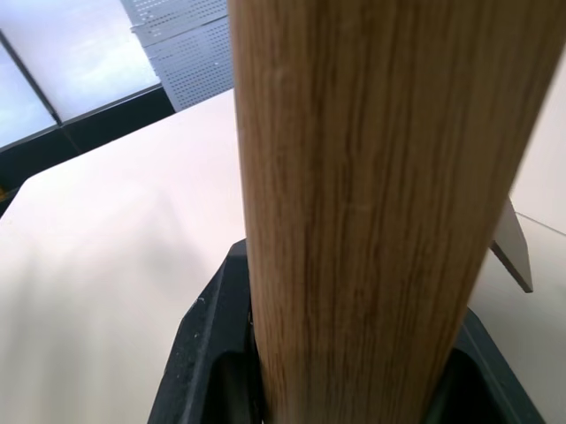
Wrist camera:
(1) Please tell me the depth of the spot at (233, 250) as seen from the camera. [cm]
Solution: 8.1 cm
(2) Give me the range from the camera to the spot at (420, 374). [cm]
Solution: 5.6 cm
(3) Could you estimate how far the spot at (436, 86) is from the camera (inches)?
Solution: 1.6 in
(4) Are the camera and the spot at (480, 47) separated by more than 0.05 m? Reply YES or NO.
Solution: NO
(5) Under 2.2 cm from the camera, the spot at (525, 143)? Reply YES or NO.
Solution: NO
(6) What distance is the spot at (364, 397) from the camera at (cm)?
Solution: 5.7 cm
